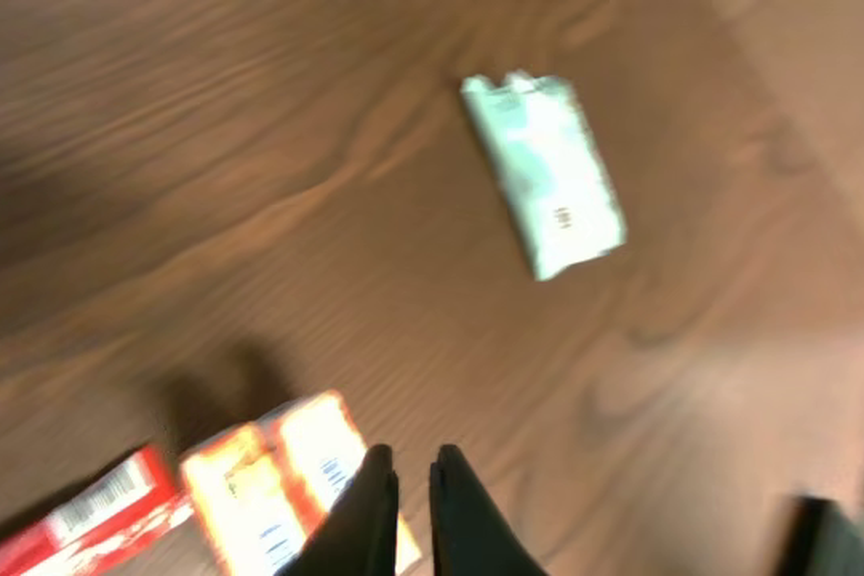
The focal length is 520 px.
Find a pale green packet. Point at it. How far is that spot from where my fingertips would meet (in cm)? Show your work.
Where the fingertips would meet: at (403, 472), depth ~ 9.5 cm
Pale green packet: at (527, 114), depth ~ 33.1 cm
Forward = object depth - fingertip depth = 33.1 - 9.5 = 23.6 cm
Right of the fingertips ~ 7.6 cm
Down from the fingertips ~ -14.5 cm
Distance = sqrt(forward**2 + right**2 + down**2) = sqrt(23.6**2 + 7.6**2 + (-14.5)**2) = 28.7 cm
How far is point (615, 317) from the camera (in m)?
0.356
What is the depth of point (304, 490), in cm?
18.4
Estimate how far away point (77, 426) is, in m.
0.201
